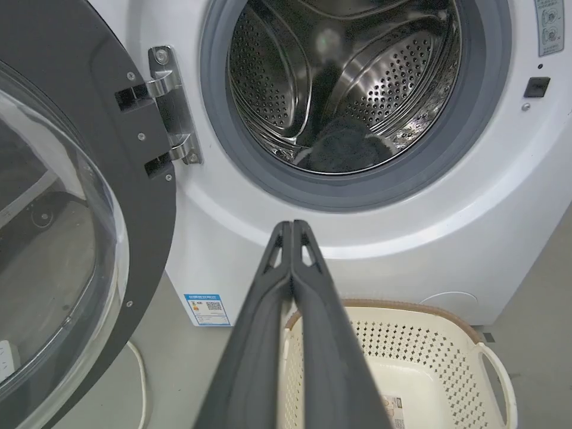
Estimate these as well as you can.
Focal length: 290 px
From the viewpoint of this shot, is pixel <271, 202> under 20 cm away?
Nope

Tell me the distance from the viewpoint to pixel <454, 178>. Answer in cm. Digits only.
38.2

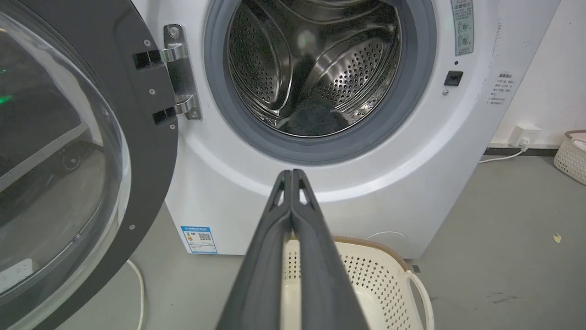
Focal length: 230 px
From the viewpoint of this shot, is pixel <122, 246> under 46 cm away?
Yep

Tell me the distance from the viewpoint to pixel <465, 198>. Answer in cm. Digits only.
78.3

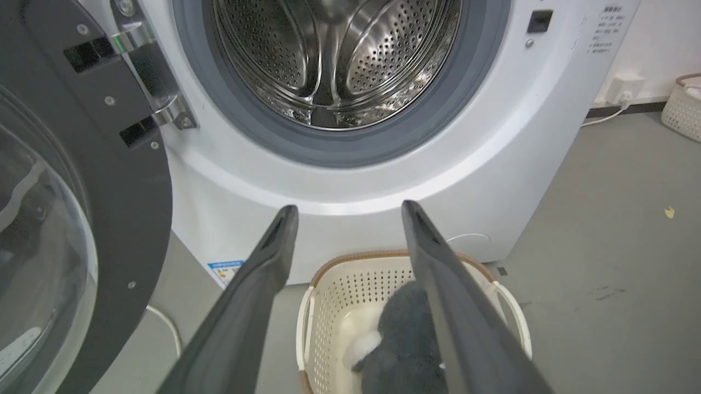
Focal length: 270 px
From the viewpoint of this shot, is pixel <187, 183> under 20 cm away?
Nope

Tell me the distance from the viewpoint to pixel <551, 88>. Answer in cm. Digits only.
30.5

